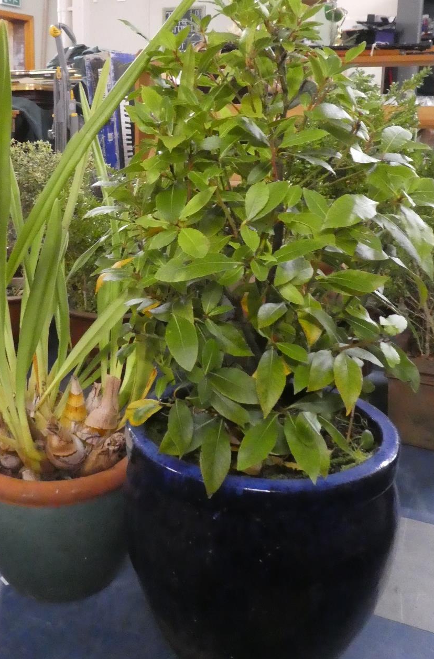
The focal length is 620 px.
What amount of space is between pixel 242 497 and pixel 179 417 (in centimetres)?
13

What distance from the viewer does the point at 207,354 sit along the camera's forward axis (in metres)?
0.76

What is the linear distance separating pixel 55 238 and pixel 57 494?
0.43 meters

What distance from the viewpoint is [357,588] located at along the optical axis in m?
0.84

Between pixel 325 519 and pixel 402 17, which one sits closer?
pixel 325 519

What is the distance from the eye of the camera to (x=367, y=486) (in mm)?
811

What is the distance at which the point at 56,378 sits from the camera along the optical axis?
3.56ft

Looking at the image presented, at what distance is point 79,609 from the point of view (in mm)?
1148

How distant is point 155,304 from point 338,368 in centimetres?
27

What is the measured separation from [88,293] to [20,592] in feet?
4.08

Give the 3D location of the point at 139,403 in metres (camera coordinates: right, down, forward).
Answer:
(-0.13, 0.12, 1.02)

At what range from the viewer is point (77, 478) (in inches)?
43.1

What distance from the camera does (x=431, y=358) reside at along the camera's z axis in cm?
183

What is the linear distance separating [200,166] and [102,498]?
0.61 meters

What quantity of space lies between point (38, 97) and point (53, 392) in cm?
367

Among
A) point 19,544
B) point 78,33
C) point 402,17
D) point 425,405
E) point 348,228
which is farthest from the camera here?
point 78,33

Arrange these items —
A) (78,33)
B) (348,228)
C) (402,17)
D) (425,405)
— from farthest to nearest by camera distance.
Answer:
1. (78,33)
2. (402,17)
3. (425,405)
4. (348,228)

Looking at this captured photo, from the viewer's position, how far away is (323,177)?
0.90 m

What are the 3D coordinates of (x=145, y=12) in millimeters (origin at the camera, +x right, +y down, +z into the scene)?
(-944, -4175, 8113)

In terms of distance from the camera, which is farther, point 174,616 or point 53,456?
point 53,456

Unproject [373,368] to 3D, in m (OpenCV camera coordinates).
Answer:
(0.59, 0.14, 2.32)

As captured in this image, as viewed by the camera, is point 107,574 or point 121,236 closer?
point 121,236

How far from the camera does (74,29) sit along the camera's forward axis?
7239 mm
